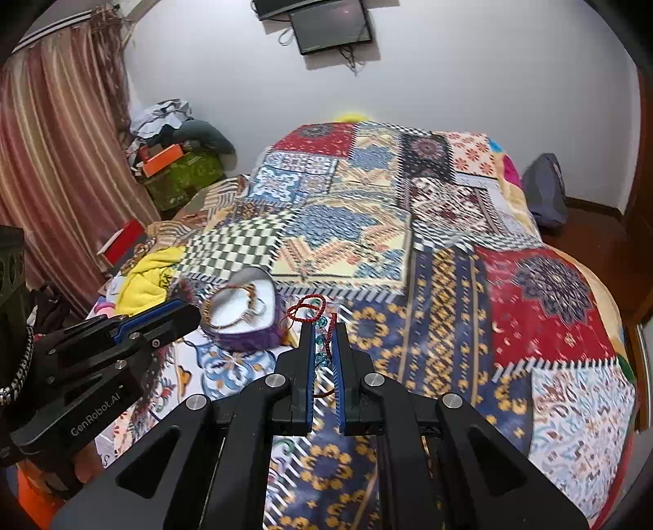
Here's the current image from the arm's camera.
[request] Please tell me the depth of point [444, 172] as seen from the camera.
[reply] 0.549 metres.
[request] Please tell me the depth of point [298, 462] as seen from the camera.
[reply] 0.164 metres.
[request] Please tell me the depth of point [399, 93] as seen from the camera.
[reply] 1.070 metres.
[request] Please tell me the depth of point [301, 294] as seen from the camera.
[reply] 0.295 metres.
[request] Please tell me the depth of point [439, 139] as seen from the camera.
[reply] 0.604 metres.
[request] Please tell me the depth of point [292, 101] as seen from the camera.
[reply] 1.276 metres.
